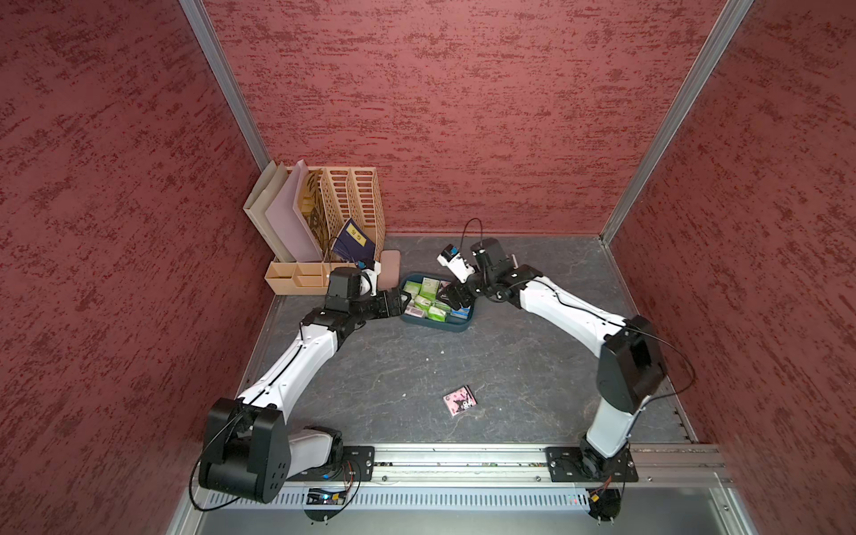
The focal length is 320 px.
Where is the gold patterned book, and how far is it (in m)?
(309, 206), 1.005 m
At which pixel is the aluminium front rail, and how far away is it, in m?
(685, 467), 0.765 m
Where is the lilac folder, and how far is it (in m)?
(281, 215), 0.926 m
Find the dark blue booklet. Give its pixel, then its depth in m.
(354, 243), 1.079 m
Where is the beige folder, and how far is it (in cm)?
(268, 183), 93.7 cm
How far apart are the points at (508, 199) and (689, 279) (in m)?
0.58
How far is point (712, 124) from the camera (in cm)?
80.2
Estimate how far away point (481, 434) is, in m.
0.80
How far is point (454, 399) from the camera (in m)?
0.83
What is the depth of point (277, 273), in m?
1.06
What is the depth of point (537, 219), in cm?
122.0
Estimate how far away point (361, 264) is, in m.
0.77
